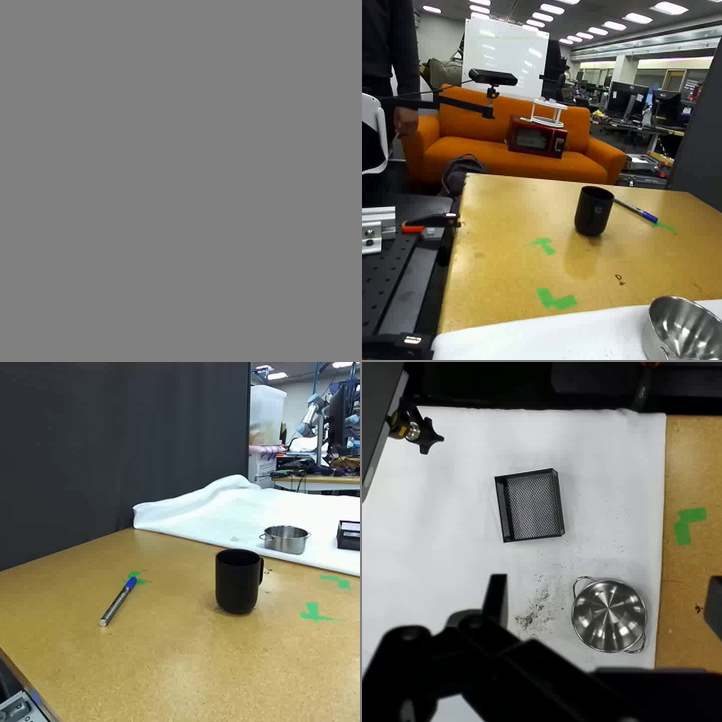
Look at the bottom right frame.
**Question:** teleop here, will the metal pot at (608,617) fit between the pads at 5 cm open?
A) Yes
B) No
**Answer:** B)

